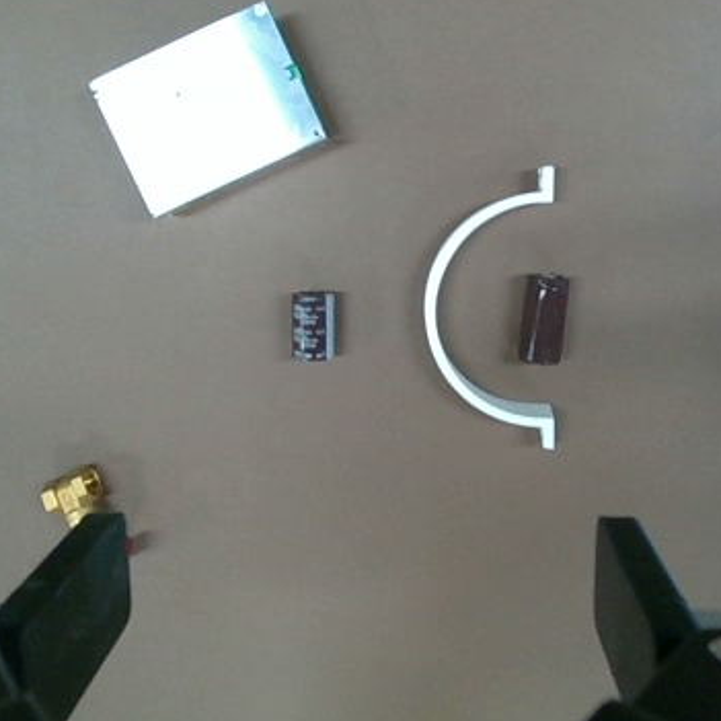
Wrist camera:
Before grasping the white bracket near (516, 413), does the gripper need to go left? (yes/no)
no
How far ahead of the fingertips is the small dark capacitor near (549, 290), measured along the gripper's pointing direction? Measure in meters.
about 0.388 m
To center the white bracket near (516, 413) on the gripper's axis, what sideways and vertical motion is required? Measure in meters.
0.084 m right; 0.082 m down
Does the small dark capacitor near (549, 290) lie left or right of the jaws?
right
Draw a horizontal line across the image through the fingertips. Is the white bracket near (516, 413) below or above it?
above
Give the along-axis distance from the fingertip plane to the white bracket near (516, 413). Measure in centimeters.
about 39.5 cm
